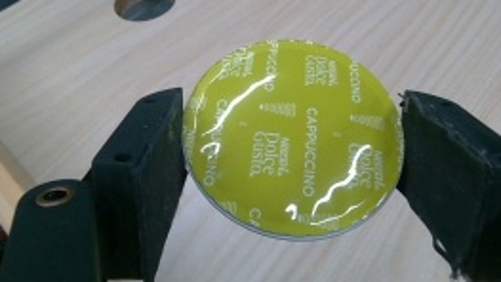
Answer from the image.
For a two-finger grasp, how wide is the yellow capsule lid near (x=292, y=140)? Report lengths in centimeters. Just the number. 4.5
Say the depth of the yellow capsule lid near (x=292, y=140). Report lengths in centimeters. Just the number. 8.3
